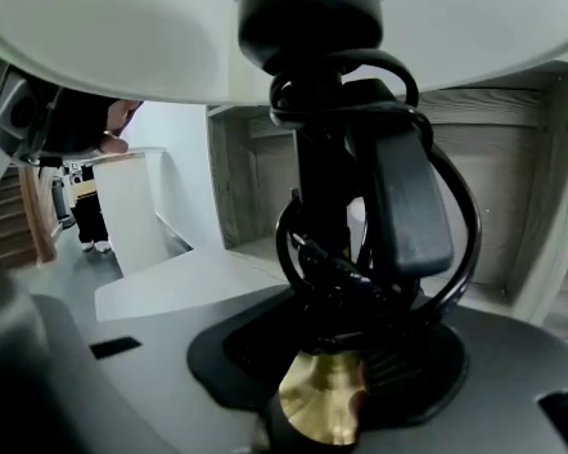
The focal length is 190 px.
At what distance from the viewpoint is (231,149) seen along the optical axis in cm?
45.0

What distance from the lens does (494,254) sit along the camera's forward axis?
201 mm

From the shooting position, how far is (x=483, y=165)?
176mm

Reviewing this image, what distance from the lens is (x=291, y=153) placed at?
0.417 m

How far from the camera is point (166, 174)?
4.298ft

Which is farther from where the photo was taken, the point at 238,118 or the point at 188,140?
the point at 188,140

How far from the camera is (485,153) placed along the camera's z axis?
0.553ft

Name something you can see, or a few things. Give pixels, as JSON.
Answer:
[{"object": "plug", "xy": [408, 185]}, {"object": "brass fitting", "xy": [321, 396]}]

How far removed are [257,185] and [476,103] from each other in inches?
19.73

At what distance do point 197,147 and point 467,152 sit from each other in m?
0.953

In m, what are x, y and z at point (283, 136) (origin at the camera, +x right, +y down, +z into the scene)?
(-0.007, -0.203, 0.415)

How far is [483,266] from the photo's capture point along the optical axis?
0.717ft

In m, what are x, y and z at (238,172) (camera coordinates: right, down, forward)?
(-0.117, -0.131, 0.479)

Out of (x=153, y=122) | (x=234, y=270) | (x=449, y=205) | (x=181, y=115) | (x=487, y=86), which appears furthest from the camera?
(x=153, y=122)

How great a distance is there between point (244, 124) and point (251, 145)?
0.058m

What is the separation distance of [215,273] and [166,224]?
1580 mm

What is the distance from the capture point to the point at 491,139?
15.4 cm

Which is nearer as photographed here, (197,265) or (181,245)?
(197,265)
